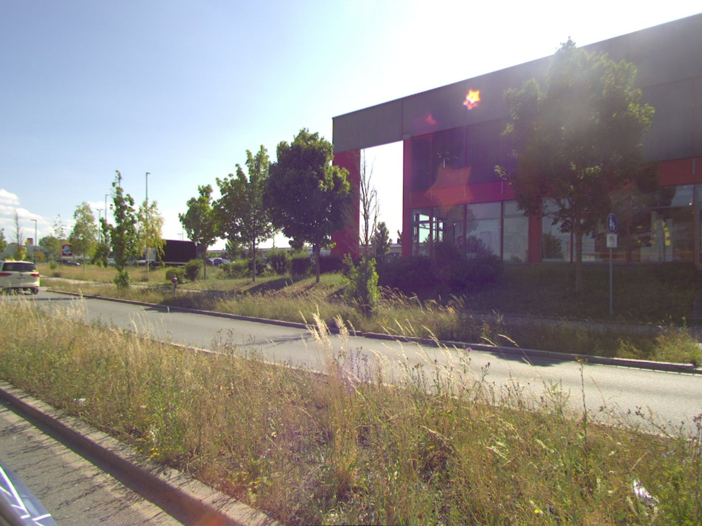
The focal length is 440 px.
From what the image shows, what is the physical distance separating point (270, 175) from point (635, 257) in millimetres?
19659

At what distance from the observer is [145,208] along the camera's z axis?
35.7 metres

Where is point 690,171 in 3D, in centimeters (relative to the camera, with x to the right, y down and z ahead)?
(1469, -387, 1885)

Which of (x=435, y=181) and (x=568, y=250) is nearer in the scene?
(x=568, y=250)

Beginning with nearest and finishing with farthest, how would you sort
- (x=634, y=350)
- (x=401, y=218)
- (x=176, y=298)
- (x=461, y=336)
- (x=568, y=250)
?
1. (x=634, y=350)
2. (x=461, y=336)
3. (x=176, y=298)
4. (x=568, y=250)
5. (x=401, y=218)

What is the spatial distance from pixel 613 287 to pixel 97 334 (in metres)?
16.6

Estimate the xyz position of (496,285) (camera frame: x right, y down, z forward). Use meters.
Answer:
(6.11, 0.90, 18.34)

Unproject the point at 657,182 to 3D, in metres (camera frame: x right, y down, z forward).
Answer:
(10.30, -2.63, 14.63)

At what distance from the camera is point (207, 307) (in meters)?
15.7

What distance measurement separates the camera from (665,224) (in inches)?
785

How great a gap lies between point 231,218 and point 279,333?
16.1m

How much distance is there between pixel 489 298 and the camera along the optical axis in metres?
16.9

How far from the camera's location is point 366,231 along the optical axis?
1286 centimetres

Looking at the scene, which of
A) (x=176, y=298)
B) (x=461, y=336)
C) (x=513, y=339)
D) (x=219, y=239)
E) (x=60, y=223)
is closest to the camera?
(x=513, y=339)

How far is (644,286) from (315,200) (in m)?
14.0

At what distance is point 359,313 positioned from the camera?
1220 cm

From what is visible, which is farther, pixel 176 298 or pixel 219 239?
pixel 219 239

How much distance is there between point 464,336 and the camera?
967cm

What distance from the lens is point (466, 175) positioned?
25586mm

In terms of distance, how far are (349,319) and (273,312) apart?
267 cm

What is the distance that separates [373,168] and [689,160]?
50.9 ft

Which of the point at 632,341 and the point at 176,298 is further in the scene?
the point at 176,298

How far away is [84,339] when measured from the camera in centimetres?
688
